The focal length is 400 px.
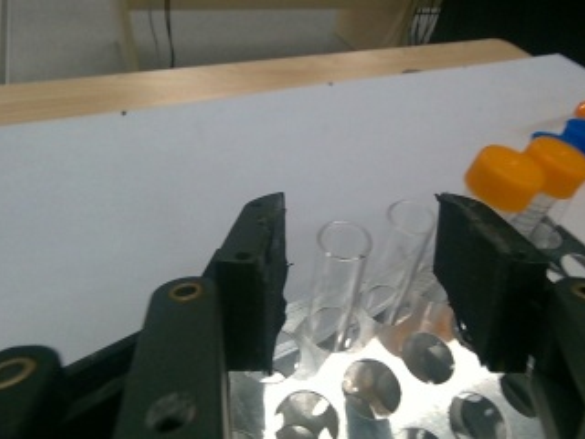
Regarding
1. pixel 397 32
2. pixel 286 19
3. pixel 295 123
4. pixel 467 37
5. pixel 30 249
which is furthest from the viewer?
pixel 286 19

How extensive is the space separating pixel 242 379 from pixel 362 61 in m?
0.48

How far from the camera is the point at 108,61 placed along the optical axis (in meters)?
1.79

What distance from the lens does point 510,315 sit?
0.07 meters

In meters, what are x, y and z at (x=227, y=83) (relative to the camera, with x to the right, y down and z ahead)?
(-0.069, -0.146, 0.431)

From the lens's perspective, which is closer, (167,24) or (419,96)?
(419,96)

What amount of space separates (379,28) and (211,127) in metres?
1.78

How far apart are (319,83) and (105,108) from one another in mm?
224

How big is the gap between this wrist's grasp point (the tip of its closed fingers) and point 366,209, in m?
0.18

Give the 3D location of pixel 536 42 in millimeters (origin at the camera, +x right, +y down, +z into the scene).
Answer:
(764, -553, 1181)

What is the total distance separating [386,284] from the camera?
0.490ft

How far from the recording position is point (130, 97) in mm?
392

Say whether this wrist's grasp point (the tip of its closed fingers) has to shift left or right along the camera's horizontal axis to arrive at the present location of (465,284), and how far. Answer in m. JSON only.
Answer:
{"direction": "right", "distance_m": 0.021}

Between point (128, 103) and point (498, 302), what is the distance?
0.39m

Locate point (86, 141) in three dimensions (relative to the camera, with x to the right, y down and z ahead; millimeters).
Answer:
(-152, -58, 306)

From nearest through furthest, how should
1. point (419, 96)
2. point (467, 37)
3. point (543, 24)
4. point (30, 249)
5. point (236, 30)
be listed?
point (30, 249) < point (419, 96) < point (543, 24) < point (467, 37) < point (236, 30)

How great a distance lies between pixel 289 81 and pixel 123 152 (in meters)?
0.22

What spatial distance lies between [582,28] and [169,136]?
125.3 cm

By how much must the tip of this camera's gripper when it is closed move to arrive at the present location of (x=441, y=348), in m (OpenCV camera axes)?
(0.033, 0.042, 0.022)

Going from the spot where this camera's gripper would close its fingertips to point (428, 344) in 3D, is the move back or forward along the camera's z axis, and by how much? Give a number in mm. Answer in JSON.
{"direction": "forward", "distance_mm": 23}

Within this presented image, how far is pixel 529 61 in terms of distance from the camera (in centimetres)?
52.3

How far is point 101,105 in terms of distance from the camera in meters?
0.38

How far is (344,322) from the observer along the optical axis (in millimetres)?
133

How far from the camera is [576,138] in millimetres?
147

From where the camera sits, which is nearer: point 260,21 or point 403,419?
point 403,419

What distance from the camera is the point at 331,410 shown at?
0.383ft
